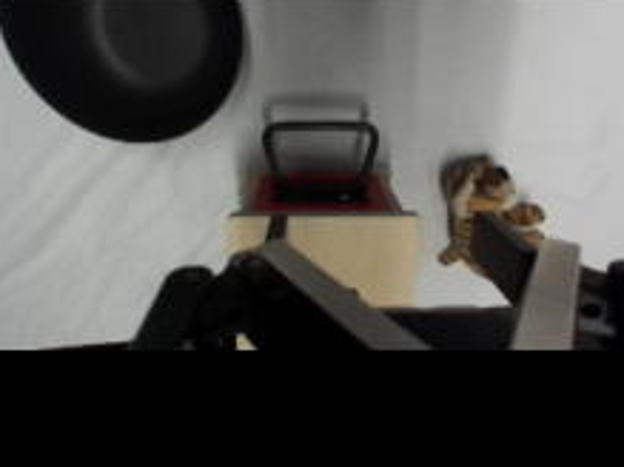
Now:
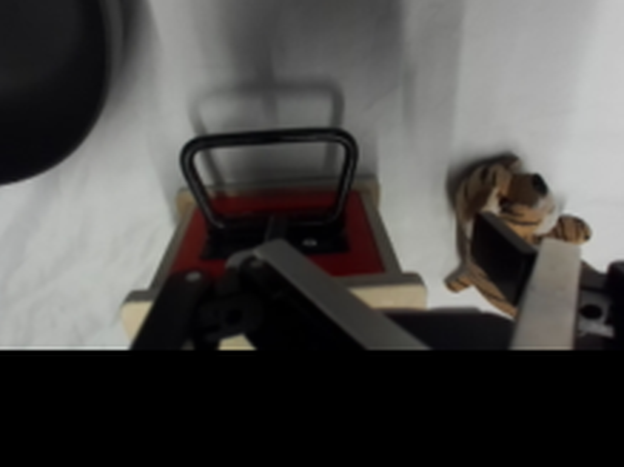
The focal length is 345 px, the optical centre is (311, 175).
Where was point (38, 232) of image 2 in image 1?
[141, 193]
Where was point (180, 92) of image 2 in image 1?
[260, 97]
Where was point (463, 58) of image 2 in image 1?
[450, 85]
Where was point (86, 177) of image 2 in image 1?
[185, 154]
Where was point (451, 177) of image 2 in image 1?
[442, 170]
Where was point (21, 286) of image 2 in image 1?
[118, 237]
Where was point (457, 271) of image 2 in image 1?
[448, 249]
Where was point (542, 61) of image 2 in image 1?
[504, 89]
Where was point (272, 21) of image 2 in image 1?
[325, 54]
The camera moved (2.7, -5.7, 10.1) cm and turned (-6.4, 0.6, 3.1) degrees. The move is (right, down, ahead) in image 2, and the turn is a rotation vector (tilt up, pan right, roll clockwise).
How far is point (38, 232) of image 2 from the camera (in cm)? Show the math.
Match in image 1: (141, 193)
Lens distortion: small
Without the rotation = (141, 193) rotated by (6.4, -0.6, -3.1) degrees = (137, 164)
Parallax in x = 137 - 38 = 99 px
Pixels from centre = 137 - 311 = -174 px
Depth = (focal length · move right - pixels from centre · move ahead) / parallax = (345 · 2.7 - (-174) · 10.1) / 99 = (931.5 - (-1757.4)) / 99 = 2688.9 / 99 = 27.2 cm
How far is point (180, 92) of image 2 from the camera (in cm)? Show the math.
Match in image 1: (260, 97)
Lens distortion: small
Without the rotation = (260, 97) rotated by (6.4, -0.6, -3.1) degrees = (249, 58)
Parallax in x = 249 - 180 = 69 px
Pixels from centre = 249 - 311 = -62 px
Depth = (focal length · move right - pixels from centre · move ahead) / parallax = (345 · 2.7 - (-62) · 10.1) / 69 = (931.5 - (-626.2)) / 69 = 1557.7 / 69 = 22.6 cm
